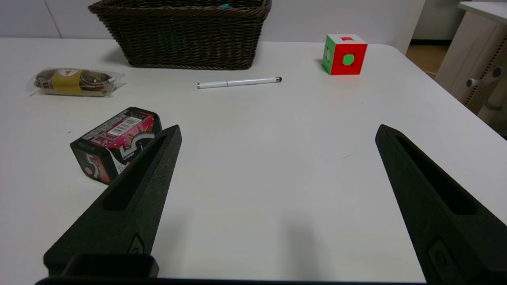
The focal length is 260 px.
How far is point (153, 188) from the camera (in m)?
0.09
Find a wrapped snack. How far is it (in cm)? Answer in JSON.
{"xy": [73, 81], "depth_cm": 36.9}
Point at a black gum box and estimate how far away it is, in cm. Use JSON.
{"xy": [115, 142], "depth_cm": 23.0}
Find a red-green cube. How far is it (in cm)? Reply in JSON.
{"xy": [344, 54], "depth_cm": 44.3}
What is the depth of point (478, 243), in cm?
6.8
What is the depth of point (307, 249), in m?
0.20
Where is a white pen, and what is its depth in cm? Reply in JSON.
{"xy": [240, 82], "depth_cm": 42.0}
